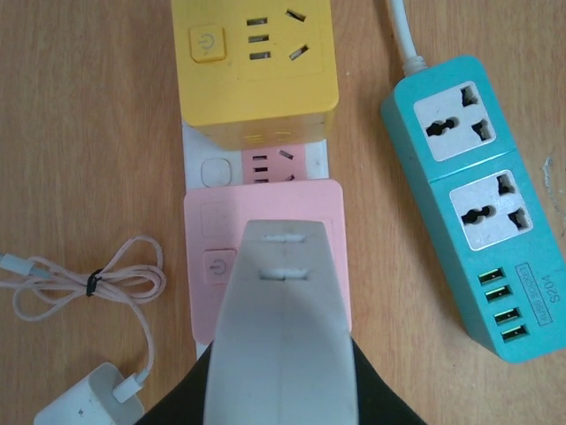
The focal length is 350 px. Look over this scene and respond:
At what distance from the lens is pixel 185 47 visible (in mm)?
127

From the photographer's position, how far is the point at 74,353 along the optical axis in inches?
8.76

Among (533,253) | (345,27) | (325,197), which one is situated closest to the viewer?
(325,197)

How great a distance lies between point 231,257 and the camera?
0.410ft

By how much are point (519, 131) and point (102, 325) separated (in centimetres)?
28.5

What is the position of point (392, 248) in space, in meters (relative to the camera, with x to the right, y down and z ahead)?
(0.068, 0.023, 0.209)

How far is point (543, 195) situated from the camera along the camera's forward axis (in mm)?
203

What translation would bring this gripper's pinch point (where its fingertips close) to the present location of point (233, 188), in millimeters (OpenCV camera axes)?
(-18, -42, 31)

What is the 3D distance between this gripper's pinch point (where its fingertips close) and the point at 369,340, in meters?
0.134

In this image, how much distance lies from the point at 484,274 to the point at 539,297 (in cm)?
2.9

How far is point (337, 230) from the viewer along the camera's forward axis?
12.3cm

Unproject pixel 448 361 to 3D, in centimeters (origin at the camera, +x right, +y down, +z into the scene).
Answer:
(10.1, 9.1, 20.6)

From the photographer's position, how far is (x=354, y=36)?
21.2 cm

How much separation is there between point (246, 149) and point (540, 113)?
0.577ft

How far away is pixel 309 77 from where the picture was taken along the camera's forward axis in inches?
4.89

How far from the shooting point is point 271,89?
125 mm

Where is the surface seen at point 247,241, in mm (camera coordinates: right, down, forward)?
(-8, 7, 80)

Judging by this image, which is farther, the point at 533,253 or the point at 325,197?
the point at 533,253

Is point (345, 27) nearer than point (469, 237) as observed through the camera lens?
No

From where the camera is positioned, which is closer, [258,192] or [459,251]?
[258,192]

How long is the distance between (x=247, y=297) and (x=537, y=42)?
0.242 meters

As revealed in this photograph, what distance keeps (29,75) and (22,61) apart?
1.1 cm

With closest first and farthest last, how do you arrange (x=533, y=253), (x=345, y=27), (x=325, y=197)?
(x=325, y=197) < (x=533, y=253) < (x=345, y=27)

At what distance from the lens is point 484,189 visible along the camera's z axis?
0.580ft

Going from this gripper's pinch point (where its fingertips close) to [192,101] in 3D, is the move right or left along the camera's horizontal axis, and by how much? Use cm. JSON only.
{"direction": "left", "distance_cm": 3.3}

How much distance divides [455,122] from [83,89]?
22.7 cm

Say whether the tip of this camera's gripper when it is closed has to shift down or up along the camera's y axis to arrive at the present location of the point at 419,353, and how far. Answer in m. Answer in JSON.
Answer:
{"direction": "down", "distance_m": 0.053}
